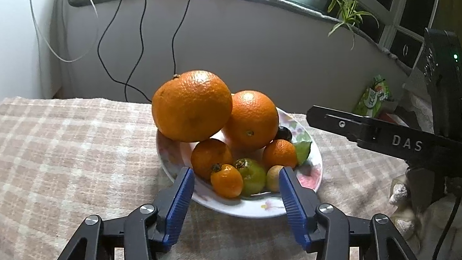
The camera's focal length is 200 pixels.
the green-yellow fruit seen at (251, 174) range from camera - 16.7 centimetres
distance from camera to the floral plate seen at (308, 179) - 18.4 centimetres
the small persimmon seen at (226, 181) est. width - 2.5 centimetres
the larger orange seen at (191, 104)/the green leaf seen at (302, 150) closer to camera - the larger orange
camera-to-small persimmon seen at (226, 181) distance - 14.9 centimetres
